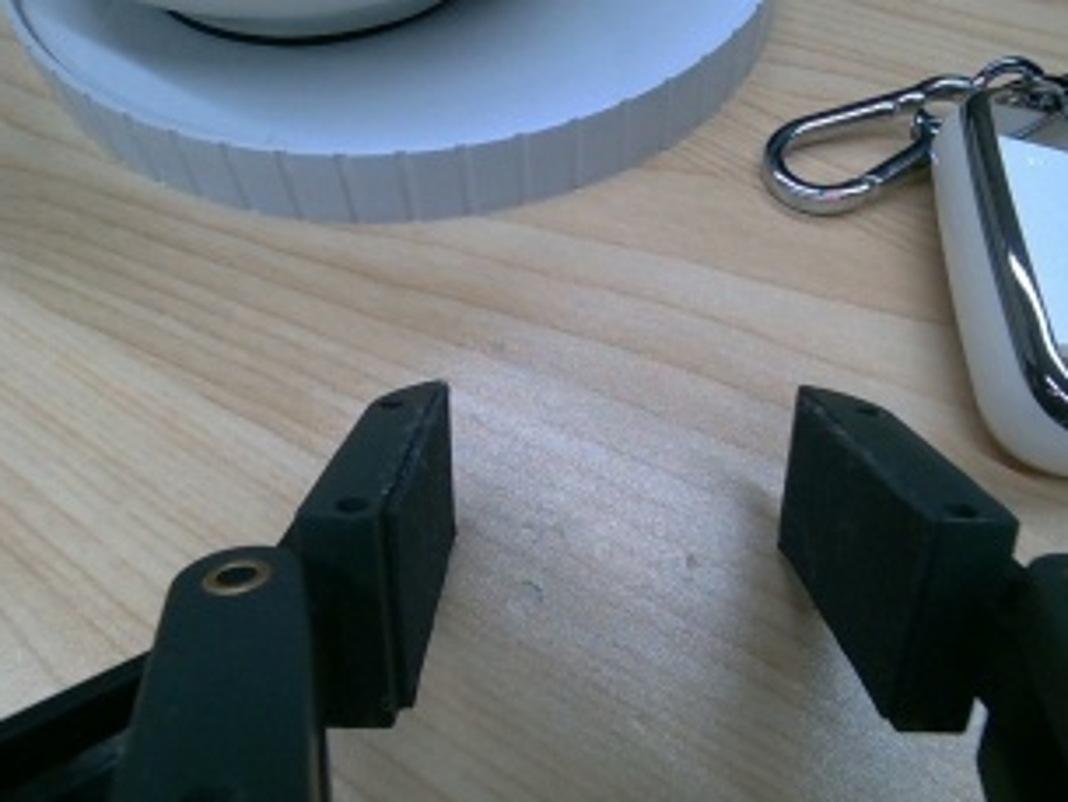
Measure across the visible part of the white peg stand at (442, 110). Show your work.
Actual size ≈ 12.1 cm
Edges: (71, 110), (716, 110)
Apparent size = 716 − 71 = 645 px
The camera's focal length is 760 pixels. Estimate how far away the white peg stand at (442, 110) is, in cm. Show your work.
Distance = focal length × actual size ÷ apparent size = 760 × 12.1 ÷ 645 = 14.3 cm
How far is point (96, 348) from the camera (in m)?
0.123
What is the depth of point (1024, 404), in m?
0.103
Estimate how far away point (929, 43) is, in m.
0.166
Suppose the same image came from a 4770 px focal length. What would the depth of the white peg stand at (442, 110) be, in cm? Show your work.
Distance = focal length × actual size ÷ apparent size = 4770 × 12.1 ÷ 645 = 89.5 cm
